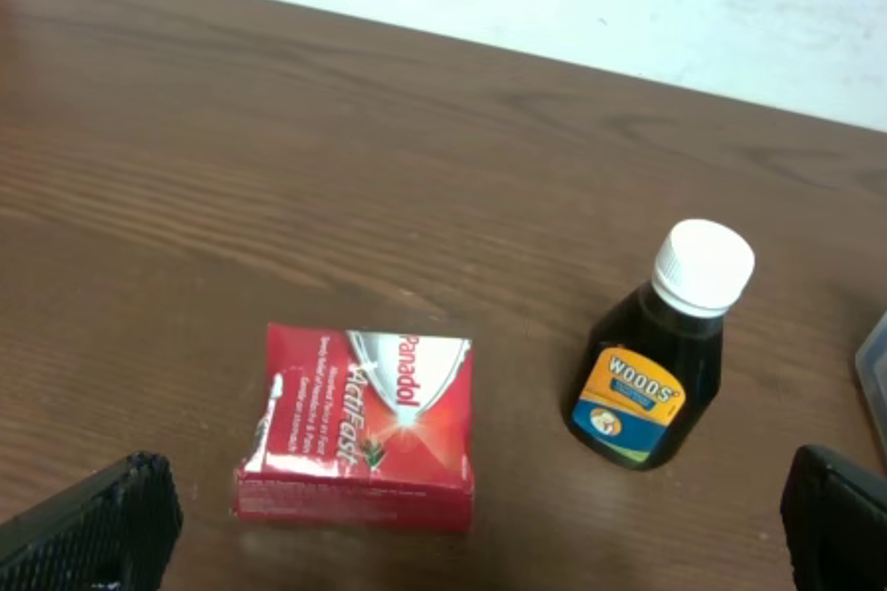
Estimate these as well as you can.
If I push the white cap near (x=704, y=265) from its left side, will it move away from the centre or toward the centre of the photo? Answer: Away from the centre
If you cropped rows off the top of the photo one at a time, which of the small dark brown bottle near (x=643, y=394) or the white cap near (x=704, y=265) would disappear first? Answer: The white cap
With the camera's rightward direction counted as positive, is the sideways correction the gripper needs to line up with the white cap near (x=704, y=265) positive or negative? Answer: Positive
